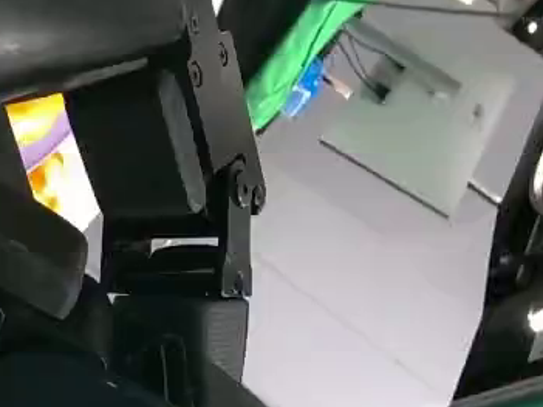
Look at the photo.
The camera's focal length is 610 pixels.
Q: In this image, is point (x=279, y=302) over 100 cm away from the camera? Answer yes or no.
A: Yes.
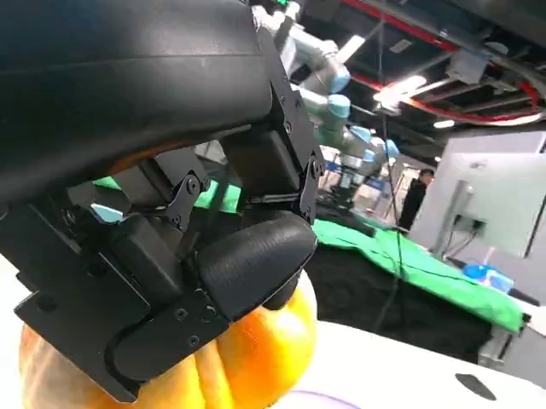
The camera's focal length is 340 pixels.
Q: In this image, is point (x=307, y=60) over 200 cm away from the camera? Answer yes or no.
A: No.
